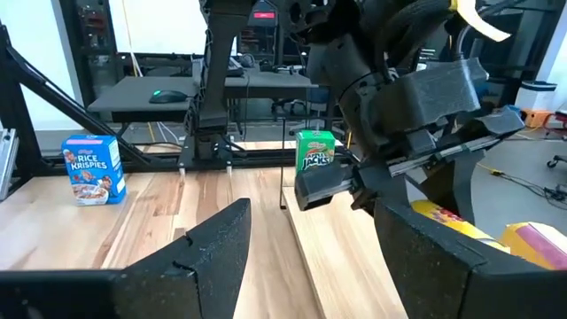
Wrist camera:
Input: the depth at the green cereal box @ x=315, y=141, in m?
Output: about 0.590 m
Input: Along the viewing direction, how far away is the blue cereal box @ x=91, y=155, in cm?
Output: about 49.5 cm
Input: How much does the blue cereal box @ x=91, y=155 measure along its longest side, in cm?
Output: about 13.0 cm
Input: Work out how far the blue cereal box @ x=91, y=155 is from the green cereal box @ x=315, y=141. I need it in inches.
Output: about 16.1 in
